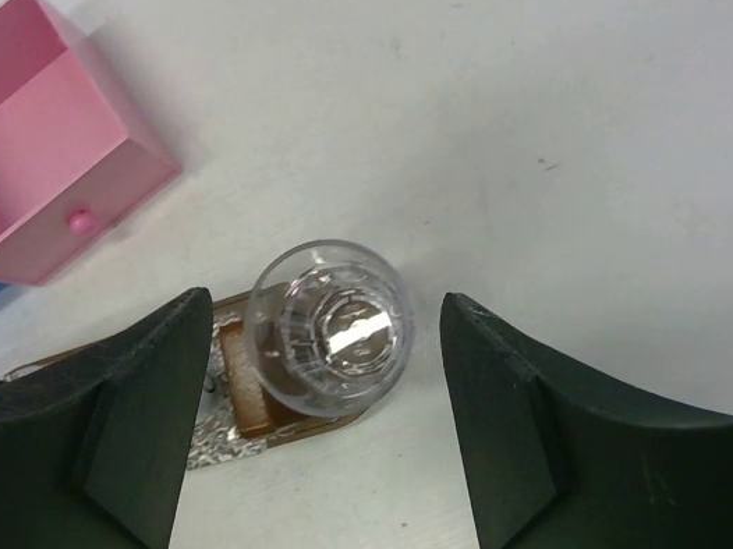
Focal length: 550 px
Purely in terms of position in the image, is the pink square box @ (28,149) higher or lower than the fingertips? higher
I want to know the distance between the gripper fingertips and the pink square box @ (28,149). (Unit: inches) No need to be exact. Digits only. 16
